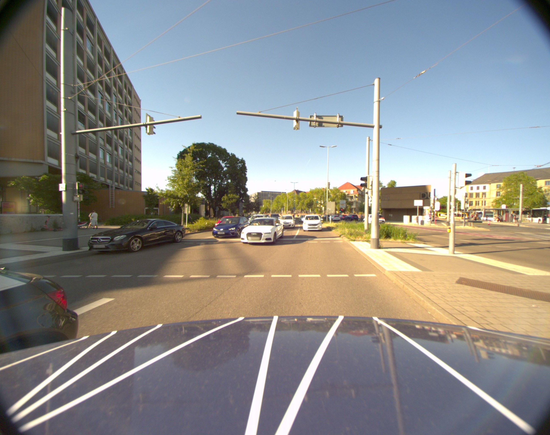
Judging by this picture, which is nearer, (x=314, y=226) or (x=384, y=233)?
(x=384, y=233)

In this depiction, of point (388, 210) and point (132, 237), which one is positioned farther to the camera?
point (388, 210)

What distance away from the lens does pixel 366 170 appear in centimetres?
1417

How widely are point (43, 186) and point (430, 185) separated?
6062cm

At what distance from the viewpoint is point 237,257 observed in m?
7.69

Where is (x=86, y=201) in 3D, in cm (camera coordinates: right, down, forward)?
(-930, -90, 946)

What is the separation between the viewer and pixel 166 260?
7466 millimetres

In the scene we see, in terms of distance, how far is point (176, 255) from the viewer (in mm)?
8362

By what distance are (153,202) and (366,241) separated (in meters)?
27.5

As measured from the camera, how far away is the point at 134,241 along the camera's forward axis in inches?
335

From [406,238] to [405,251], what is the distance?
409 centimetres

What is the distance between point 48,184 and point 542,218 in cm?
7231

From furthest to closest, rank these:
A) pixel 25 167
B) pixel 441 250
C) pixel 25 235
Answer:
pixel 25 167
pixel 25 235
pixel 441 250

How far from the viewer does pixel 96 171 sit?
36267 millimetres

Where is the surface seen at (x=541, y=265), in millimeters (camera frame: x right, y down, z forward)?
(8936, 1533, 6511)

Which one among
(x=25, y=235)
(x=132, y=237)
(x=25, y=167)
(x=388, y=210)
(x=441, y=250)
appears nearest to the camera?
(x=132, y=237)

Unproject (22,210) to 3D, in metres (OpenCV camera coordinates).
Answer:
(-34.14, -1.25, 25.98)

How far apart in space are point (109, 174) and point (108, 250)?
45518 millimetres

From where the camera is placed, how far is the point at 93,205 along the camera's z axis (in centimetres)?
2864

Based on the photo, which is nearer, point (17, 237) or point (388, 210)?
point (17, 237)

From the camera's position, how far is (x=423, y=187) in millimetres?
39939

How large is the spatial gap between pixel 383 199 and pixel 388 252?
41.3 m

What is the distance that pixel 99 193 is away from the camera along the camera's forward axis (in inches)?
1137
